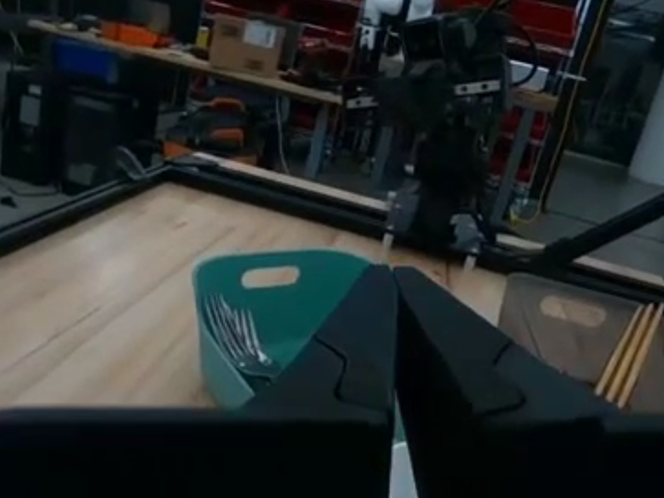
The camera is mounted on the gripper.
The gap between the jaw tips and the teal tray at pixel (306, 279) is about 14.8 inches.
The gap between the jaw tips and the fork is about 13.1 inches.
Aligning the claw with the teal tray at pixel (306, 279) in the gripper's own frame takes 1.6 inches left and 6.8 inches down.
